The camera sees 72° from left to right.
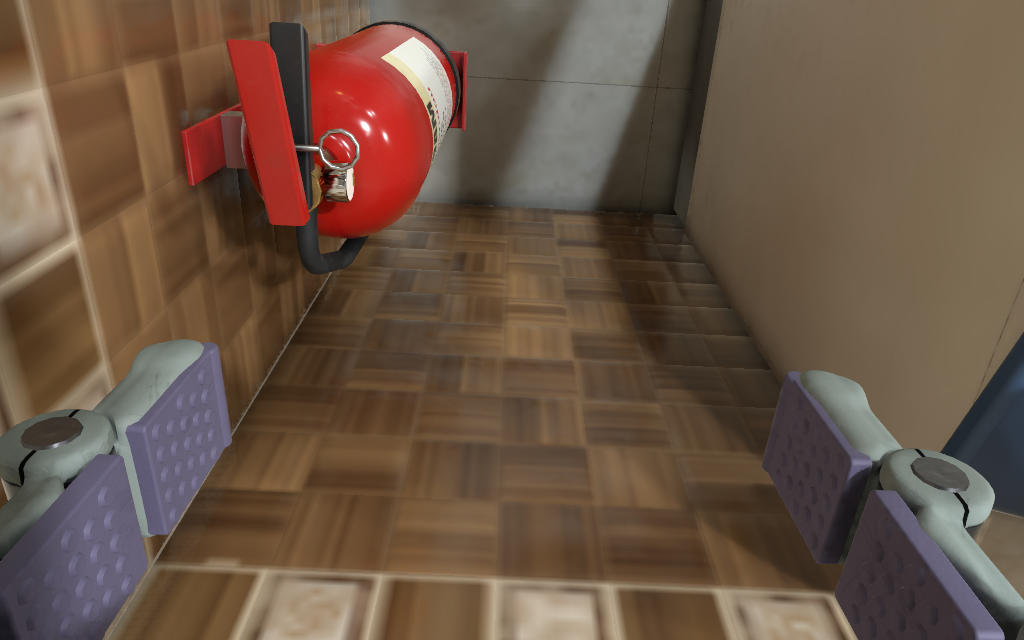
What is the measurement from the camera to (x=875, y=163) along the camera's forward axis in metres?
0.592

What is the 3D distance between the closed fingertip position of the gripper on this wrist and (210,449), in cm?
5.5

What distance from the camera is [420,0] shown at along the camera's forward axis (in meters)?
1.141

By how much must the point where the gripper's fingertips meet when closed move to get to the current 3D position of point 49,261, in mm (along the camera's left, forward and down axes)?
(237, 228, -47)

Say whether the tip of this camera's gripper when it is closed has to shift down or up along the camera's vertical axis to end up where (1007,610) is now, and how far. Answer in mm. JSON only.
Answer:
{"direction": "down", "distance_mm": 19}

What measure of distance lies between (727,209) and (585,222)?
30.4 cm

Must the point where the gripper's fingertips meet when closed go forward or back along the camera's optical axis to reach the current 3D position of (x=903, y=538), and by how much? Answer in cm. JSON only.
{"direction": "back", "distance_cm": 4.3}

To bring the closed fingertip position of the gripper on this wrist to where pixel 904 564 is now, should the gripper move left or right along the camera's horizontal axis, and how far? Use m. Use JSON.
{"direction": "right", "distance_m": 0.055}

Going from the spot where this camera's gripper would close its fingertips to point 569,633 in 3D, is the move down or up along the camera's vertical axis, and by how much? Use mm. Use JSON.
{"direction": "down", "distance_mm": 188}

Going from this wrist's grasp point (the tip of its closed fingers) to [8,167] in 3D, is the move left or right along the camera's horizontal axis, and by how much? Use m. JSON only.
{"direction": "left", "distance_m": 0.234}

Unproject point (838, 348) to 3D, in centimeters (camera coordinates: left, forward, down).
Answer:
(-29.4, 64.0, 2.6)

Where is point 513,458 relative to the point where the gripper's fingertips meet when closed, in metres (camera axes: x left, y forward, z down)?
(-0.003, 0.486, 0.106)

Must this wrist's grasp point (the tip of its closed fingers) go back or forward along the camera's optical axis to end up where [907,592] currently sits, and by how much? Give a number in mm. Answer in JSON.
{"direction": "back", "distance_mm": 46}

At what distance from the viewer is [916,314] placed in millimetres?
523

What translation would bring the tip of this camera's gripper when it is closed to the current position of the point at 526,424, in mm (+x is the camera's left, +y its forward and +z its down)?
(-16, 533, 83)

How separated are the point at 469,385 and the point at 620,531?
0.790ft

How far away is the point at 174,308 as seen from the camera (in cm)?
51.0

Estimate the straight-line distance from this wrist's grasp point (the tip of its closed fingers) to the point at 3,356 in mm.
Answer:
310

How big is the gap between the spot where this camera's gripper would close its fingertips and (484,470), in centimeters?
48.2

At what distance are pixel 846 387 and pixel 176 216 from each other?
0.489 metres
